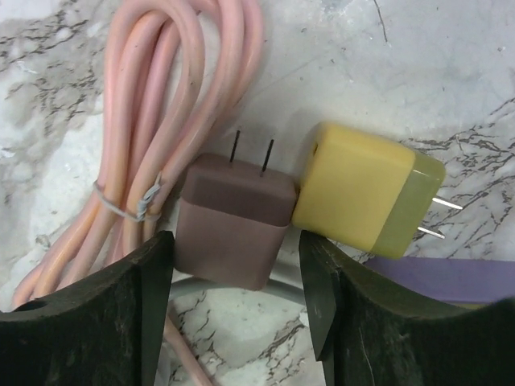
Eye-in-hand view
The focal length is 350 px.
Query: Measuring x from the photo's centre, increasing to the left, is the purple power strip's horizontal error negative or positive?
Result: Negative
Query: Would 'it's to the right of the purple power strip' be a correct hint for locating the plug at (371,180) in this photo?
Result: No
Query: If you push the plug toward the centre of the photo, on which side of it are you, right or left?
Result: Right
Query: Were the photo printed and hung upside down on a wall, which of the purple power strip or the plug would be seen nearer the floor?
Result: The plug
